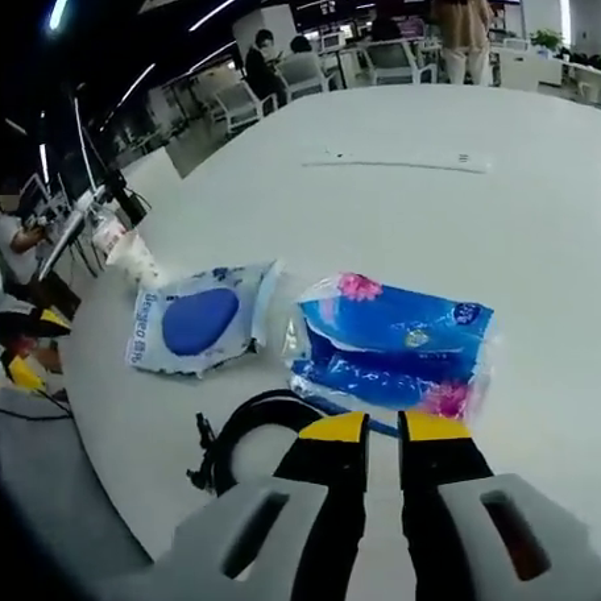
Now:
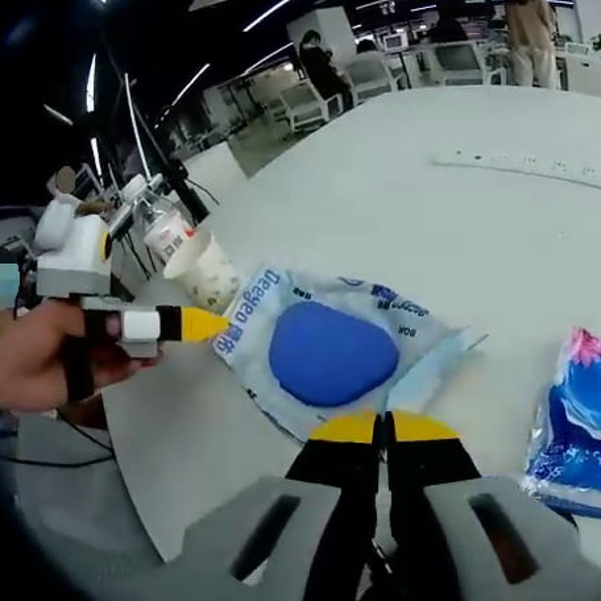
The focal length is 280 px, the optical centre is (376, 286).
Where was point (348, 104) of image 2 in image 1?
[282, 104]
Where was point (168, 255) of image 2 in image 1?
[109, 249]
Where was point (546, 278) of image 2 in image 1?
[349, 244]
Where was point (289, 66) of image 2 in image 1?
[232, 64]
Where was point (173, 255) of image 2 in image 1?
[112, 249]
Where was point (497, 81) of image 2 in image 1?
[427, 77]
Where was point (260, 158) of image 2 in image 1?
[195, 159]
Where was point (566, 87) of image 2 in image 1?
[498, 82]
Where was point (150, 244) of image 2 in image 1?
[96, 243]
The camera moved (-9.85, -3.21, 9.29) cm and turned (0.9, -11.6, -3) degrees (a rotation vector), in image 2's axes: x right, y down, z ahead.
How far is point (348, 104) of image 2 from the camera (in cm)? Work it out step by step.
Match in image 1: (282, 104)
Lens distortion: too large to triangulate
Estimated depth: about 262.2 cm
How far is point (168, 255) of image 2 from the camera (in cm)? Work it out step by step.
Match in image 1: (109, 249)
Lens distortion: too large to triangulate
Estimated depth: about 23.7 cm
